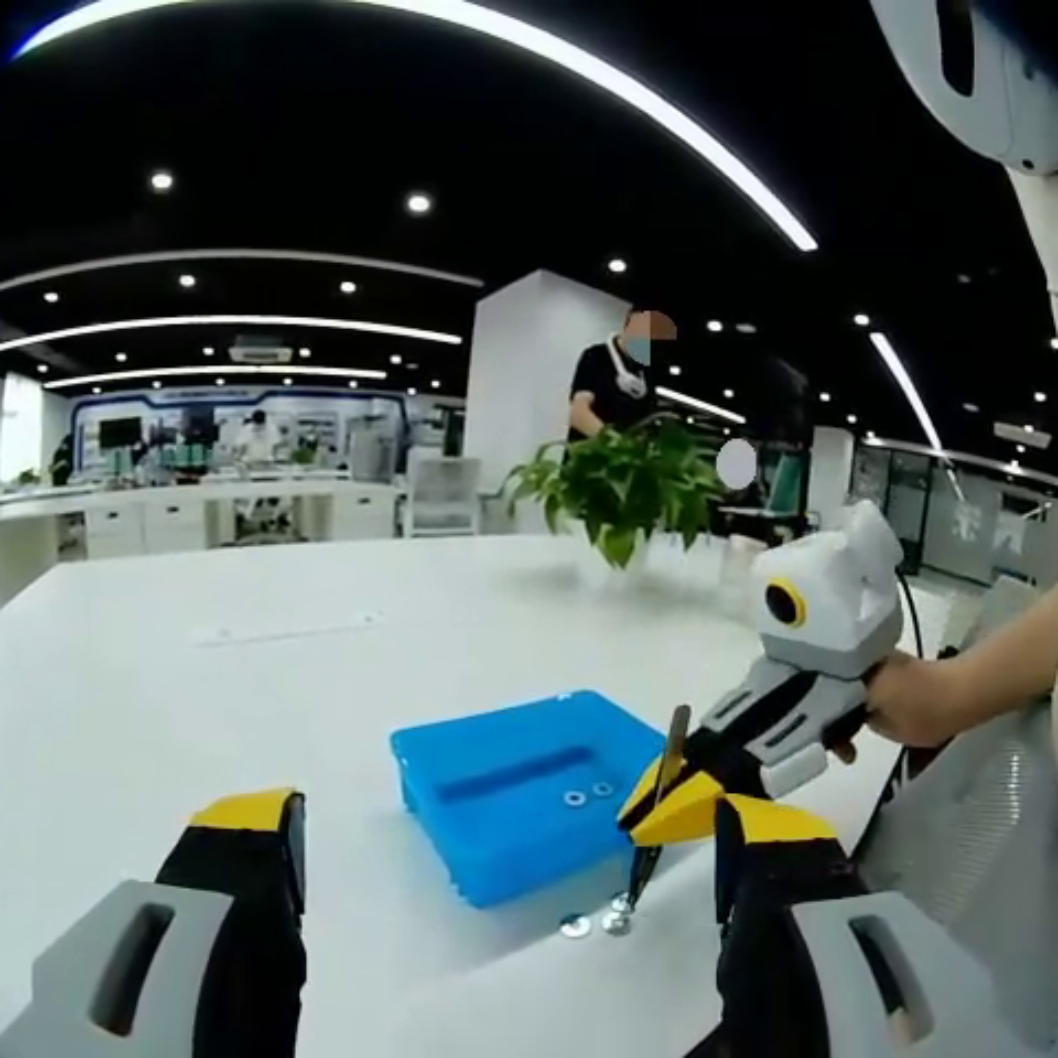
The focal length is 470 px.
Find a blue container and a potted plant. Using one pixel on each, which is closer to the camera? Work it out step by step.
Blue container: at (516, 792), depth ≈ 30.4 cm
Potted plant: at (633, 483), depth ≈ 73.0 cm
Compare the depths: 30.4 < 73.0
Closer: blue container
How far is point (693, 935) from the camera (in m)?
0.182
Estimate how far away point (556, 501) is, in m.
0.829
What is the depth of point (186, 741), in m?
0.294
